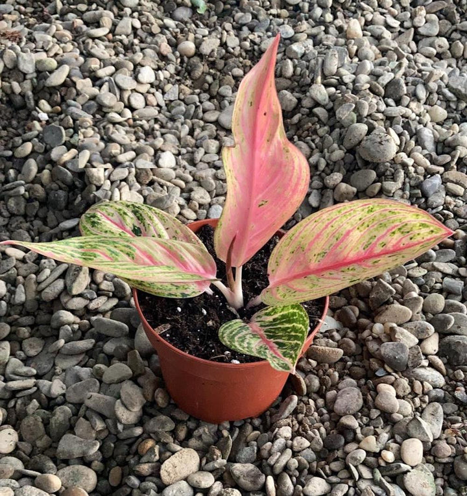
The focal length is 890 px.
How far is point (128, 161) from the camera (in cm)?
75.3
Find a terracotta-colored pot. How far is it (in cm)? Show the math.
Position in the image: (216, 378)
Endpoints: (135, 303), (269, 406)
Size in pixels = sqrt((269 - 135)^2 + (406 - 303)^2) = 169 px
Physical size ≈ 11.0 cm
Distance from the camera = focal length * physical size / size in pixels = 890 * 11.0 / 169 = 57.9 cm
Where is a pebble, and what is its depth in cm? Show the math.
Position in the image: (78, 477)
Endpoints: (56, 472), (96, 481)
Size in pixels = sqrt((96 - 56)^2 + (481 - 472)^2) = 41 px
Physical size ≈ 2.7 cm
Distance from the camera = focal length * physical size / size in pixels = 890 * 2.7 / 41 = 58.6 cm
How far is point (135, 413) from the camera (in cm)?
60.9
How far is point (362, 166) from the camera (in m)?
0.76
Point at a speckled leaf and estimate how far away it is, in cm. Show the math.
Position in the image: (259, 167)
Endpoints: (249, 259), (278, 35)
Size in pixels = sqrt((278 - 249)^2 + (259 - 35)^2) = 226 px
Physical size ≈ 13.0 cm
Distance from the camera = focal length * physical size / size in pixels = 890 * 13.0 / 226 = 51.2 cm
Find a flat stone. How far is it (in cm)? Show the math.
Position in the image: (76, 447)
Endpoints: (57, 448), (99, 445)
Size in pixels = sqrt((99 - 57)^2 + (448 - 445)^2) = 42 px
Physical size ≈ 2.8 cm
Distance from the camera = focal length * physical size / size in pixels = 890 * 2.8 / 42 = 59.3 cm
